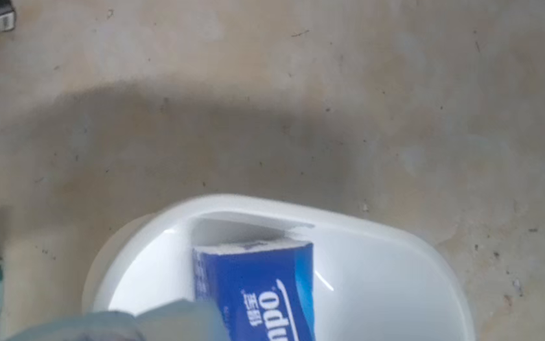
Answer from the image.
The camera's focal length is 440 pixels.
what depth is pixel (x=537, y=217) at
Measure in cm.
The depth is 34.9 cm.

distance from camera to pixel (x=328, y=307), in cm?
Its depth is about 24.3 cm.

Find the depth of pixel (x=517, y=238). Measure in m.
Its depth is about 0.339 m.

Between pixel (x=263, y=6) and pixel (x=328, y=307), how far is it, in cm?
I'd say 15.0 cm.

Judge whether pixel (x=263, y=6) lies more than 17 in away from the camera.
no

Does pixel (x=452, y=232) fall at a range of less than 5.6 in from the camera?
no

